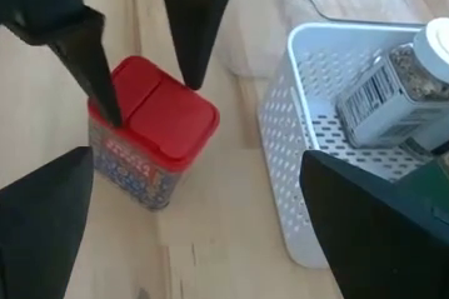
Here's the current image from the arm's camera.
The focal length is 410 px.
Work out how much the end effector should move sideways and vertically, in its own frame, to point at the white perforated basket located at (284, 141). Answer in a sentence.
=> The sideways and vertical offset from the gripper's axis to the white perforated basket located at (284, 141) is 6.7cm to the right and 6.8cm down.
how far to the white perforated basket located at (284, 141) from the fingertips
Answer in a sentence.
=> The white perforated basket located at (284, 141) is 17.2cm away.
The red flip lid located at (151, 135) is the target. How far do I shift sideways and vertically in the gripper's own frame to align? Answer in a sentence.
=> The in-plane displacement from the gripper axis to the red flip lid located at (151, 135) amounts to 1.8cm to the left and 3.8cm down.
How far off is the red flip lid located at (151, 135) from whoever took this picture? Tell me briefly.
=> Close to 20.9cm.
